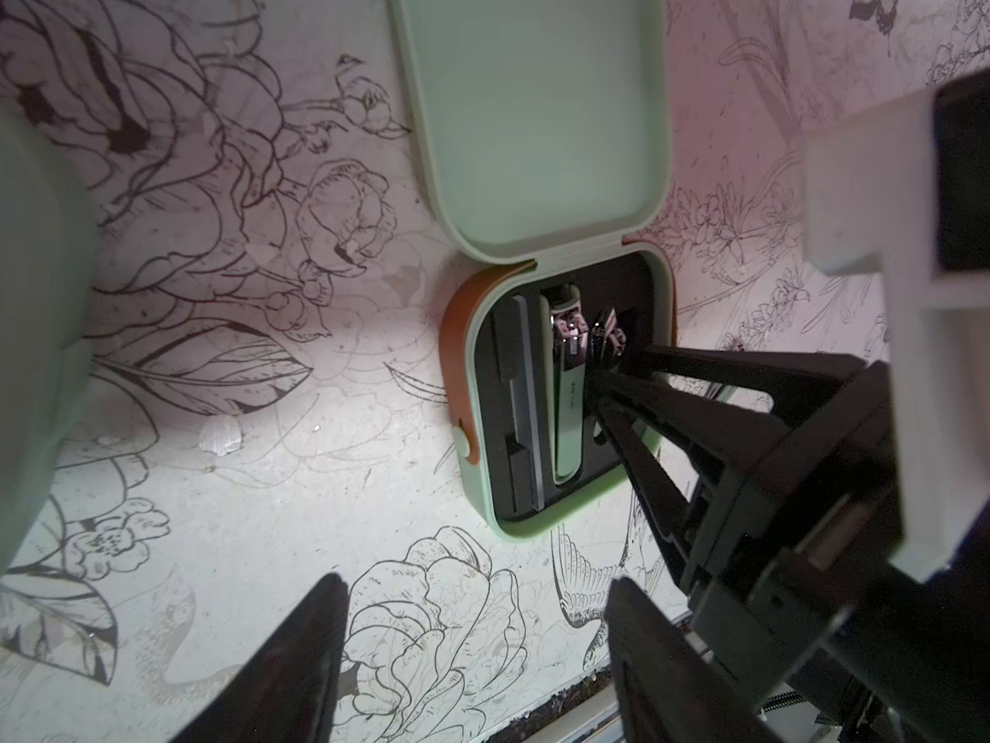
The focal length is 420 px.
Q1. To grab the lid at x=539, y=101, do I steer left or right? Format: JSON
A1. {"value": "right"}

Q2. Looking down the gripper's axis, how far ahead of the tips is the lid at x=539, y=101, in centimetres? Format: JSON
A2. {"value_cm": 10.9}

